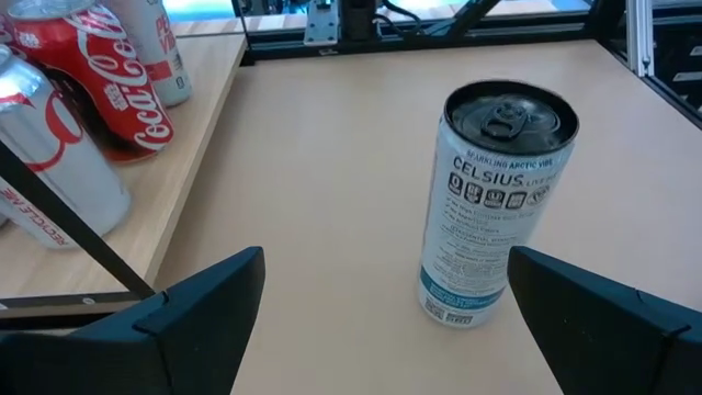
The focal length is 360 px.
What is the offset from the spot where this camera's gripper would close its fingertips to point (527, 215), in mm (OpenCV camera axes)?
(65, -13, 45)

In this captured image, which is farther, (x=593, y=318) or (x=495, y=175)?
(x=495, y=175)

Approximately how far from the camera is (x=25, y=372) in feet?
0.123

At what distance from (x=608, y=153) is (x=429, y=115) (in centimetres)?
18.9

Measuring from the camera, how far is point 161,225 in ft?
0.845

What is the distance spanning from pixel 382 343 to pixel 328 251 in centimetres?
8.7

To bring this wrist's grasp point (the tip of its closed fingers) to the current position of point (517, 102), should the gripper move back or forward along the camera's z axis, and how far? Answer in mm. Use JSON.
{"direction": "forward", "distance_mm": 43}

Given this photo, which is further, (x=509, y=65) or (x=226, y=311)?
(x=509, y=65)

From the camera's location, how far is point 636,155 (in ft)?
1.176

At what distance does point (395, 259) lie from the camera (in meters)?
0.285

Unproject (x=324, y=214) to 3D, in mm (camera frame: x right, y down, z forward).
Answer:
(-27, 12, 321)

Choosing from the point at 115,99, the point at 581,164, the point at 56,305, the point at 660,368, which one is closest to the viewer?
the point at 660,368

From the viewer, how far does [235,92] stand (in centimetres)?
47.7

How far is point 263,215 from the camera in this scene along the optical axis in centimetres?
32.3

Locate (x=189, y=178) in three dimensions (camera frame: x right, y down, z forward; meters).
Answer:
(-0.140, -0.019, 0.300)

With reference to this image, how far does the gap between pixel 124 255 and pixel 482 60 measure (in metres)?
0.498

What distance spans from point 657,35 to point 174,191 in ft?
2.277

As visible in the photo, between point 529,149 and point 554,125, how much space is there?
0.019 m

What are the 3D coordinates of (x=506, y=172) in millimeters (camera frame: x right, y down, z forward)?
(58, -11, 136)

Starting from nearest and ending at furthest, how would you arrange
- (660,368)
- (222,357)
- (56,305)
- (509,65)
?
(660,368)
(222,357)
(56,305)
(509,65)

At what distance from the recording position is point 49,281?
22.7 cm

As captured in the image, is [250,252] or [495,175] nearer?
[250,252]

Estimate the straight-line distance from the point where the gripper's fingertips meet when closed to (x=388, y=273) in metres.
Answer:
0.172

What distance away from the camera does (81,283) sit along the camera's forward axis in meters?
0.225

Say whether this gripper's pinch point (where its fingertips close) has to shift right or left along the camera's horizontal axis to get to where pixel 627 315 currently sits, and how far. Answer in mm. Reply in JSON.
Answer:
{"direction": "right", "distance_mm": 41}

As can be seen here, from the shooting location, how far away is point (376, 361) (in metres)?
0.229

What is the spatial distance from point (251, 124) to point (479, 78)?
306 millimetres
